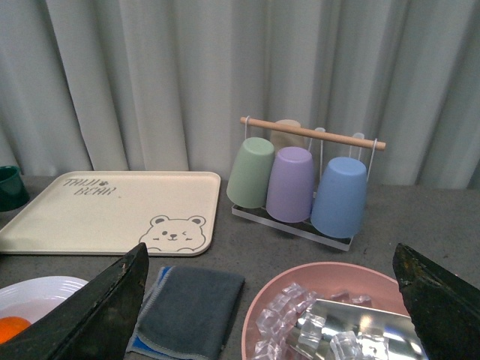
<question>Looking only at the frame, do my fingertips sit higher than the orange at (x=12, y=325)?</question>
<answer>Yes.</answer>
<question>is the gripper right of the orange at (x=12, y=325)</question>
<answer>yes</answer>
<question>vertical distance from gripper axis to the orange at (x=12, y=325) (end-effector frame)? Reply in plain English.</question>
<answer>24.8 cm down in the wrist view.</answer>
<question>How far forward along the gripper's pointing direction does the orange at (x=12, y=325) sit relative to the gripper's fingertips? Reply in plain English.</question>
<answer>Roughly 14.0 cm.</answer>
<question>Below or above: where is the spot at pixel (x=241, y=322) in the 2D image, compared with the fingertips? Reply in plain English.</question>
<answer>The spot at pixel (x=241, y=322) appears below the fingertips in the 2D image.</answer>
